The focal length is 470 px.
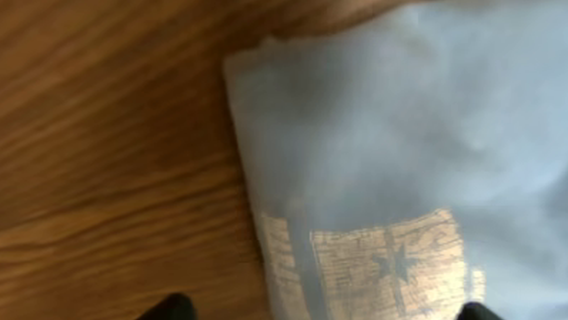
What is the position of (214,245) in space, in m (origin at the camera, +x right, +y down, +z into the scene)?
(-0.030, 0.038, 0.212)

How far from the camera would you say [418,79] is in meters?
0.142

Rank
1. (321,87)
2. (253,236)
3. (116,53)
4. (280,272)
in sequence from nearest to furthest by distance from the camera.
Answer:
1. (321,87)
2. (280,272)
3. (116,53)
4. (253,236)

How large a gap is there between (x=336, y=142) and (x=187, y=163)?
81 mm

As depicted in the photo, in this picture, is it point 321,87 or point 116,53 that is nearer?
point 321,87

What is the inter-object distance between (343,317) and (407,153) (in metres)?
0.064

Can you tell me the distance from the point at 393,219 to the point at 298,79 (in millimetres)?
55

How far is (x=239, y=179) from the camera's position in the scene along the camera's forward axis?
0.656ft

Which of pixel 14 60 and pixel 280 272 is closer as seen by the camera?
pixel 280 272

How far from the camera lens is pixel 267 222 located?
0.513 feet

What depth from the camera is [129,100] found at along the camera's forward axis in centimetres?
19.1

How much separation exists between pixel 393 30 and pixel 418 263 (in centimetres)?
7.8

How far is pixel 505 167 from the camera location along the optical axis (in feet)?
0.499

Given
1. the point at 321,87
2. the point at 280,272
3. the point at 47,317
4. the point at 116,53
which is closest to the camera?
the point at 321,87

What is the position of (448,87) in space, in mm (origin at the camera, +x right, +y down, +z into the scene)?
(53, -23, 144)

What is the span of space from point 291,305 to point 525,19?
0.126 meters

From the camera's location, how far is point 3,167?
204 millimetres

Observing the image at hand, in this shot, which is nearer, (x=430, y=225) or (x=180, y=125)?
(x=430, y=225)

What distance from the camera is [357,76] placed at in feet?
0.450

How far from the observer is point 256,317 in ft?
0.737

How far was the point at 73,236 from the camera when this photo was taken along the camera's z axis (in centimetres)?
21.4

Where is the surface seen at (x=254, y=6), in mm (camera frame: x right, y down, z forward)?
(-11, -58, 175)

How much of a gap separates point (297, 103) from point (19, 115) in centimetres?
12.4
